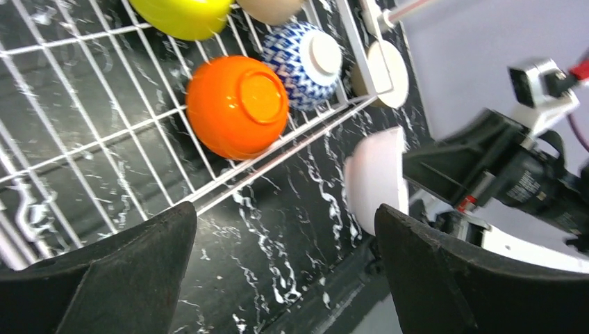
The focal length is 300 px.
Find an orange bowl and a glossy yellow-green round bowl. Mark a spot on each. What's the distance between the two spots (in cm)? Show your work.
Orange bowl: at (238, 97), depth ≈ 28.7 cm
Glossy yellow-green round bowl: at (189, 19), depth ≈ 28.6 cm
Difference across the image ≈ 8.9 cm
Depth difference = 28.7 - 28.6 = 0.1 cm
Total distance = √(difference across the image² + depth difference²) = √(8.9² + 0.1²) = 8.9 cm
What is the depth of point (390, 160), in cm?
25.4
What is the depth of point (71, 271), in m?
0.064
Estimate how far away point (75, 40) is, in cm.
28.5
